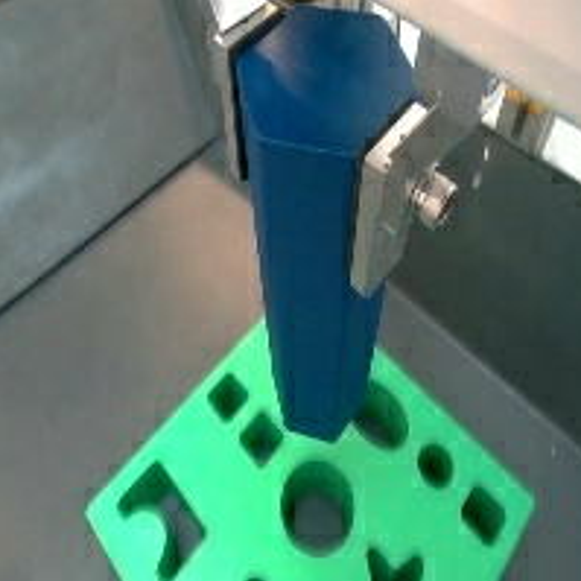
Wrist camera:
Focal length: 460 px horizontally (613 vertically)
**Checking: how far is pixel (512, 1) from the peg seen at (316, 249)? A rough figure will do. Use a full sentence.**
Between pixel (512, 1) and the peg seen at (316, 249), the distance is 0.08 m.

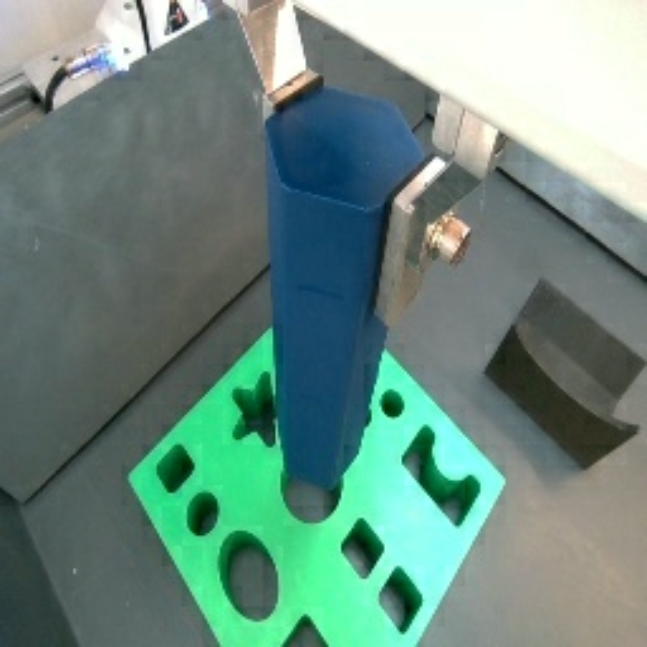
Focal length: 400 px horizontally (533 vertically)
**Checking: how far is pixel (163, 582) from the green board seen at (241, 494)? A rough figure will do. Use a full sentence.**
Between pixel (163, 582) and the green board seen at (241, 494), the distance is 0.10 m.

